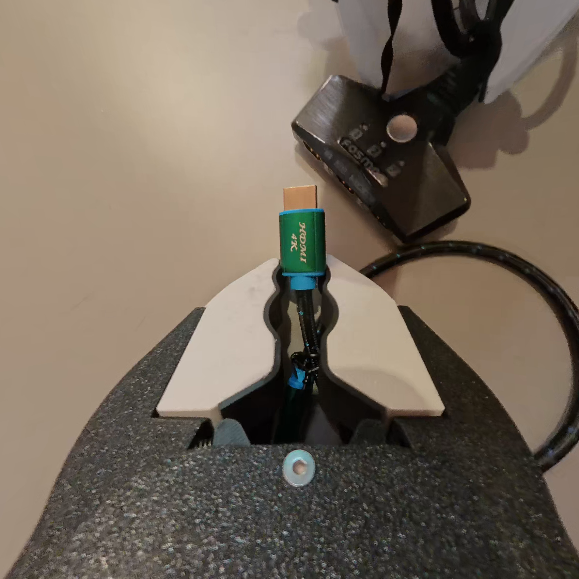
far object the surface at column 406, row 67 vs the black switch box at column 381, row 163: The surface at column 406, row 67
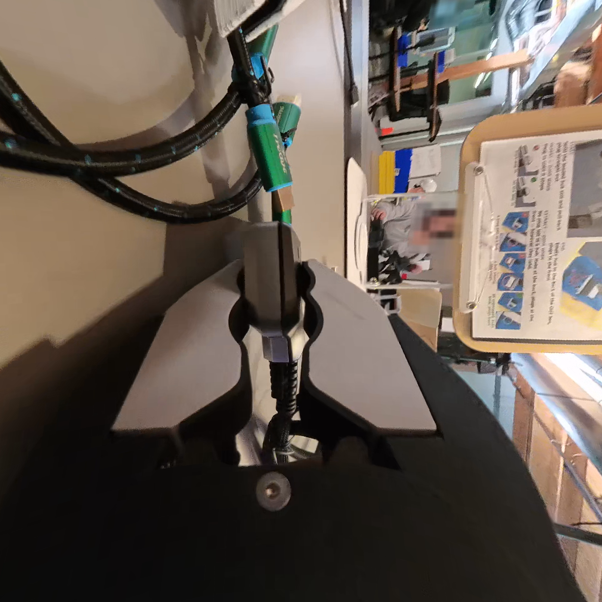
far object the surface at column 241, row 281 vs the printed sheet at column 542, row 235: The printed sheet at column 542, row 235
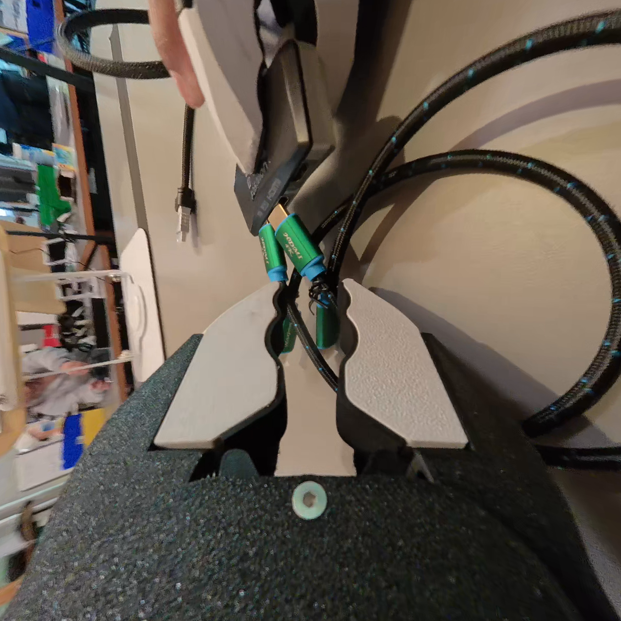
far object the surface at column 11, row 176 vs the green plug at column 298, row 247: The surface at column 11, row 176
